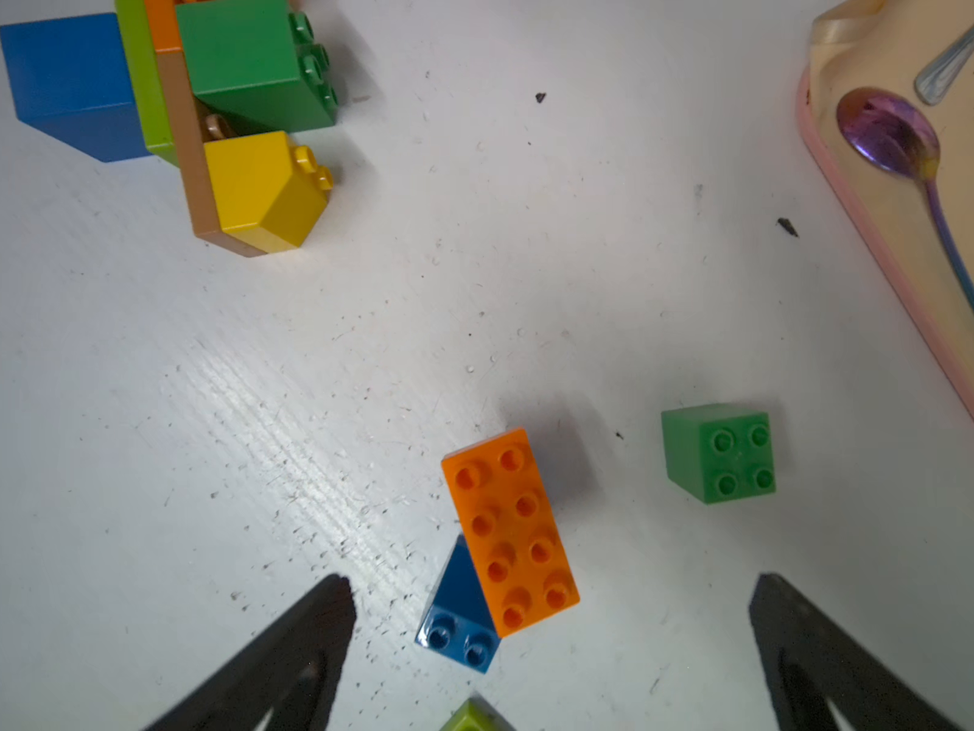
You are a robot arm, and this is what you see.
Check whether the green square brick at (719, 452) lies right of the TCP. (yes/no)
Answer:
yes
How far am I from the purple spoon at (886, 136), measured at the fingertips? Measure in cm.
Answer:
25.6 cm
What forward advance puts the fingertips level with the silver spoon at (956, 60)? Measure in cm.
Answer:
20.3 cm
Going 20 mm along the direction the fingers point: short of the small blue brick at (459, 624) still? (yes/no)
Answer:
yes
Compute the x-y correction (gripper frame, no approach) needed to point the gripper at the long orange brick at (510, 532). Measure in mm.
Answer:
left by 14 mm, down by 28 mm
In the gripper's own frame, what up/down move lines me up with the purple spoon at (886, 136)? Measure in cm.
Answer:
up by 9.1 cm
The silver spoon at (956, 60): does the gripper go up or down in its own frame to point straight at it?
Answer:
up
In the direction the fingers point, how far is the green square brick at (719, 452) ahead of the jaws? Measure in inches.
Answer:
2.7 in
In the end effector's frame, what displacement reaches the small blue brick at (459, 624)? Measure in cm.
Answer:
left by 3.6 cm, down by 7.3 cm, forward by 4.0 cm
